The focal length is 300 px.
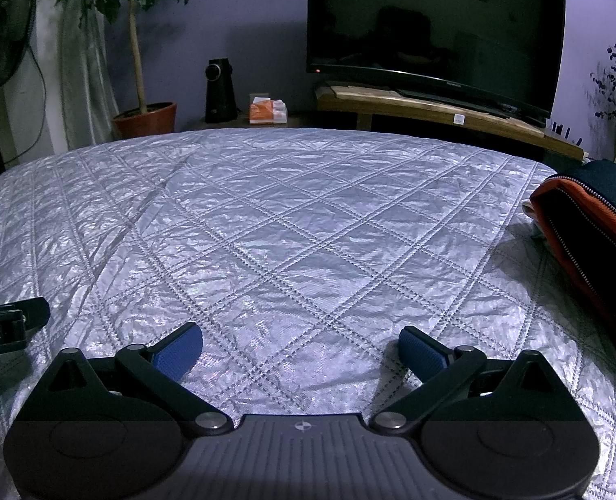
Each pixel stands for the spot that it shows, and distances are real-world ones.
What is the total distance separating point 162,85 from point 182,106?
14.7 cm

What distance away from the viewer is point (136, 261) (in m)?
0.195

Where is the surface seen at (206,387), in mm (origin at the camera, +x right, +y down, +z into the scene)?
(-47, 63, 126)

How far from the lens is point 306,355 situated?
0.143m

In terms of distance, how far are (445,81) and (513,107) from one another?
0.367 metres

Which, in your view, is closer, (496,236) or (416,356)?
(416,356)

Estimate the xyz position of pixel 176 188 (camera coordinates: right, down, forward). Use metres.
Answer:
(-0.135, -0.065, 0.289)

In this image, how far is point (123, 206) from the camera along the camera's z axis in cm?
26.2

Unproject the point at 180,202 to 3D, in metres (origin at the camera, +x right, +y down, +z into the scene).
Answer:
(-0.119, -0.046, 0.265)

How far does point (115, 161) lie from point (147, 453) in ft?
1.467

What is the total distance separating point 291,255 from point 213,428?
0.155 meters

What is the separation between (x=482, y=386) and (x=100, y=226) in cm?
29.8

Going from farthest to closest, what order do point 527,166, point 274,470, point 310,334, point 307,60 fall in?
1. point 307,60
2. point 527,166
3. point 310,334
4. point 274,470

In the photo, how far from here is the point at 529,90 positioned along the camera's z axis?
2.701ft

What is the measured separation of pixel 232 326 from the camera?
15.5 cm

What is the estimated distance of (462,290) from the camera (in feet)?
0.588

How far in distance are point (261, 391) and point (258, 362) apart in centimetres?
1.6

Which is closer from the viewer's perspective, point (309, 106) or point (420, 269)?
point (420, 269)

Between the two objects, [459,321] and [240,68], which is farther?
[240,68]

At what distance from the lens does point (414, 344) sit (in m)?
0.120

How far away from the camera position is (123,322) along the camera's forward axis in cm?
15.1

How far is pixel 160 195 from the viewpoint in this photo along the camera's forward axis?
27.7 centimetres

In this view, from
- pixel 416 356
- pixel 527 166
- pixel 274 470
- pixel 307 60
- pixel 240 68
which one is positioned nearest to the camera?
pixel 274 470
